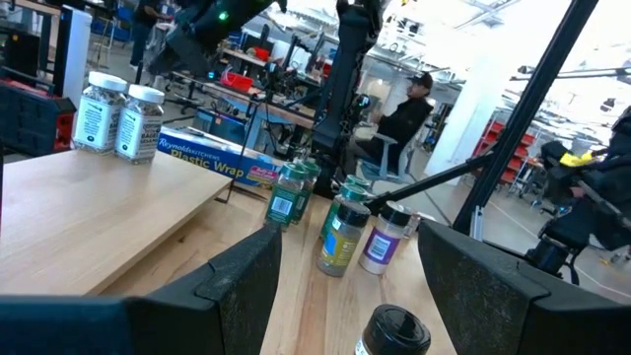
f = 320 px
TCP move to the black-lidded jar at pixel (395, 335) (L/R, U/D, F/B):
right 4 centimetres, down 12 centimetres, forward 7 centimetres
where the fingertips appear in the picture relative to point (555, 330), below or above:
above
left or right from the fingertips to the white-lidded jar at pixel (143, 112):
left
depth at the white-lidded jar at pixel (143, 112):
43 centimetres
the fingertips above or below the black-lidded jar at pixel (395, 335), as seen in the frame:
above
